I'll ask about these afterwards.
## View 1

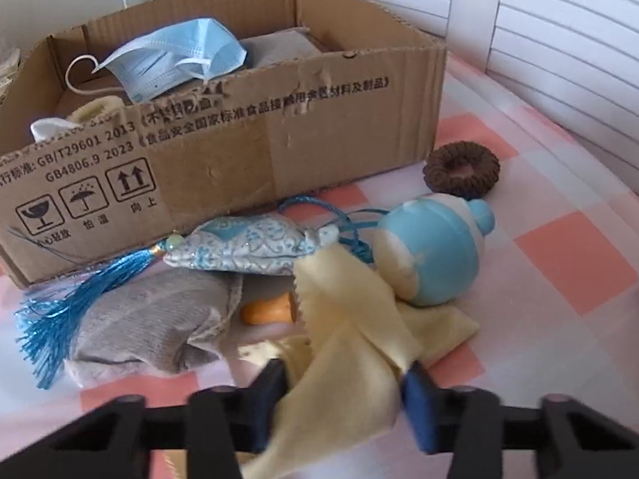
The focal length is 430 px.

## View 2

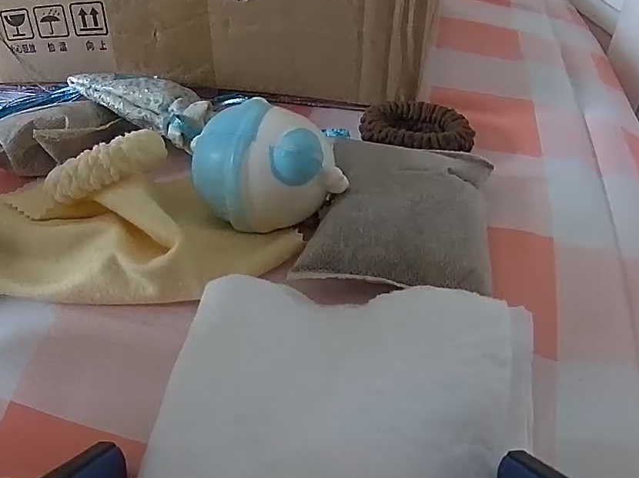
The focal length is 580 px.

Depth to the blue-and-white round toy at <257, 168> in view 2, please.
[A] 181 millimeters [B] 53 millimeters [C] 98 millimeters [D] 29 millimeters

A

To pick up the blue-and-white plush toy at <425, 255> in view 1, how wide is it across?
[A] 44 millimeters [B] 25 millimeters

A

